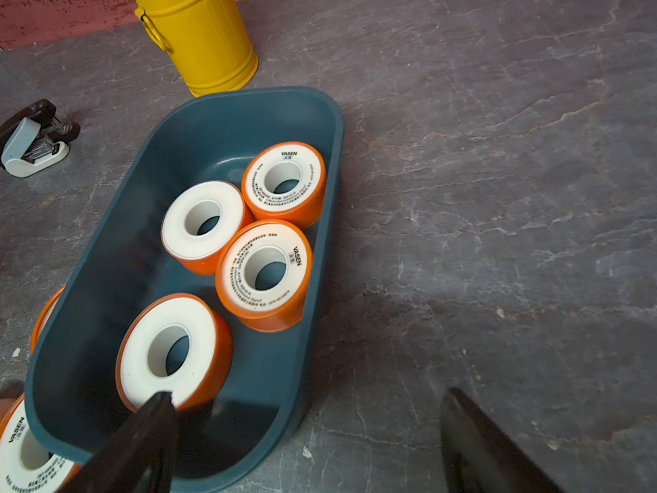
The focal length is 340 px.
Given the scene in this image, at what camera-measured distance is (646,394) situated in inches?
7.54

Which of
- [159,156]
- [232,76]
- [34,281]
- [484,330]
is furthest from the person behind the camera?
[232,76]

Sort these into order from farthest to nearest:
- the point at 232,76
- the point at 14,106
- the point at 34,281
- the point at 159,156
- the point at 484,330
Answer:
the point at 14,106
the point at 232,76
the point at 34,281
the point at 159,156
the point at 484,330

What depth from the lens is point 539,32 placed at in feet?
1.06

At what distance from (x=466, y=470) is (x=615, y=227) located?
21.5 cm

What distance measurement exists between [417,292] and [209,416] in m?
0.15

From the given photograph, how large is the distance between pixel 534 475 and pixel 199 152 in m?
0.30

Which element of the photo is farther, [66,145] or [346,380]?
[66,145]

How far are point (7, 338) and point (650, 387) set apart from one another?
451mm

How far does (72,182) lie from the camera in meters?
0.36

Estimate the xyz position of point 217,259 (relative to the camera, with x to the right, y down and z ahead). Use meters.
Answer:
(-0.084, 0.008, 0.247)

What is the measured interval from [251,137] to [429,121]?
0.16 meters

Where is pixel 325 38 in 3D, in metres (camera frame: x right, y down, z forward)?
(-0.004, -0.233, 0.390)

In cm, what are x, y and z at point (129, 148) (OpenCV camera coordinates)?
(-23.1, -10.7, 36.8)

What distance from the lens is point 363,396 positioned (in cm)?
21.1

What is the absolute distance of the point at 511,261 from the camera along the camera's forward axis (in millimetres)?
233

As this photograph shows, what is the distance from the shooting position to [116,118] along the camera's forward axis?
0.40m

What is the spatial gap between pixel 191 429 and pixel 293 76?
0.33m

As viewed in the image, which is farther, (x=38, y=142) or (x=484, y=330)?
(x=38, y=142)

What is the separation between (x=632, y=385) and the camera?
0.637ft

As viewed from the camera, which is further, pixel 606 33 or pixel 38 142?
pixel 38 142

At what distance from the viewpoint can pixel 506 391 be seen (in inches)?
7.94

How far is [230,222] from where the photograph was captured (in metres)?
0.25
